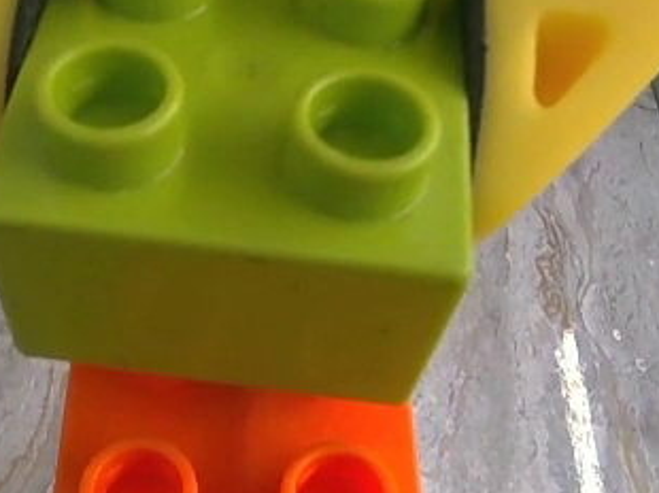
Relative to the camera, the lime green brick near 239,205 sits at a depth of 5.2 cm.
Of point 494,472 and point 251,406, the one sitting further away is point 494,472.
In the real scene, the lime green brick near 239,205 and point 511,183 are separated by 2.2 cm, point to point.
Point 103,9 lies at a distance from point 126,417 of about 3.4 cm.
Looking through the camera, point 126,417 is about 7.0 cm away.
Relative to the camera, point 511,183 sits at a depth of 6.3 cm.
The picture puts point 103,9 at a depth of 6.0 cm.
